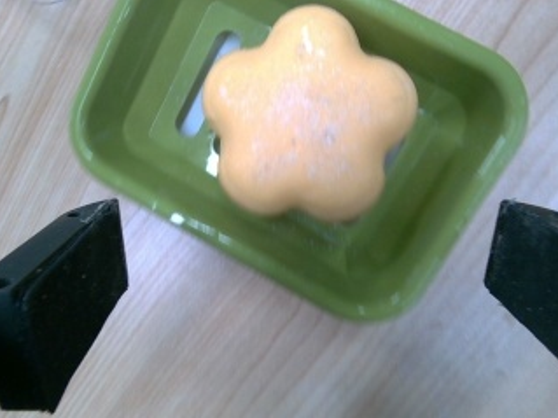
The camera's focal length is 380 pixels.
need width of the flower-shaped soap at (310, 102)
(1) 61 mm
(2) 112 mm
1

What is the distance between the camera and the green dish at (359, 264)?
(1) 282 mm
(2) 72 mm
(3) 142 mm
3

distance from camera to the flower-shaped soap at (310, 102)?
(1) 230 mm
(2) 107 mm
2

